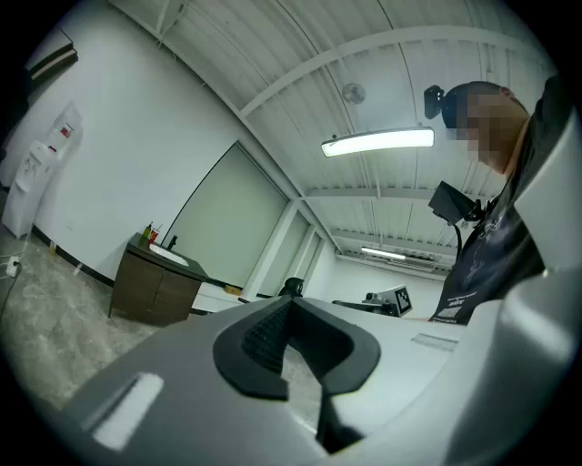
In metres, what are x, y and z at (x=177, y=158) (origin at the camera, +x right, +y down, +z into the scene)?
(-1.333, -0.857, 1.240)

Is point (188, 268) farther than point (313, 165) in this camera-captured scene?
No

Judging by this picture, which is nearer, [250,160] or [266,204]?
[250,160]

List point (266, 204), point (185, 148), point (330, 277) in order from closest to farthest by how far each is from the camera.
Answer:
point (185, 148), point (266, 204), point (330, 277)

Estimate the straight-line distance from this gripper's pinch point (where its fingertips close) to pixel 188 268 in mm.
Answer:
1437

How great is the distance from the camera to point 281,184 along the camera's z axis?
8.591 ft

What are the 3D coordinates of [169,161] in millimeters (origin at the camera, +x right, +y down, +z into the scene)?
(-1396, -806, 1177)

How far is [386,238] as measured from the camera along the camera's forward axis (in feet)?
10.421

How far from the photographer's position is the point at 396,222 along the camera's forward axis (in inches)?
99.18

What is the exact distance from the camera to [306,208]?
3298 millimetres

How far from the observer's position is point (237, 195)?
2.099m

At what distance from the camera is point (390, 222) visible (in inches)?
103.08

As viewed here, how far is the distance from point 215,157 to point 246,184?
69.5 centimetres

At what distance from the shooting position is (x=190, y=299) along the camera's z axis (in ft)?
3.659

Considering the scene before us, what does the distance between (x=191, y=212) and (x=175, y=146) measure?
2.845 ft

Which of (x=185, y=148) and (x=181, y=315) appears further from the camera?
(x=185, y=148)

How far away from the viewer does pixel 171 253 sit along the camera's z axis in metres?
1.210

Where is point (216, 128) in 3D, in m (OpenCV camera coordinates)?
(-1.018, -1.418, 1.504)

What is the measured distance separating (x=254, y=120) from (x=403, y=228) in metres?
3.580

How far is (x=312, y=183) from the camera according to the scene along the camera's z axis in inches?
106.56

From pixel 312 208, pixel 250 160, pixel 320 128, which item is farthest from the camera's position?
pixel 312 208

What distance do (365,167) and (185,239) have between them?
2765mm

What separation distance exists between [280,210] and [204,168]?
167.9cm

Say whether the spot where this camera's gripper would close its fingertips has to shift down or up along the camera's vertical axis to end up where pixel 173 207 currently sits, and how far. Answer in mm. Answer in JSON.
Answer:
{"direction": "up", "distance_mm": 336}

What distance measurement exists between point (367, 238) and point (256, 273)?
9.815ft

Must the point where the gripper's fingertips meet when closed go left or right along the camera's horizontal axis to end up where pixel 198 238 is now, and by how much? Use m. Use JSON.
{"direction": "left", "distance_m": 1.290}

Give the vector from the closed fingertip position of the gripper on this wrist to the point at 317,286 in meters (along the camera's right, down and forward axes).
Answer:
(0.862, 1.711, 4.071)
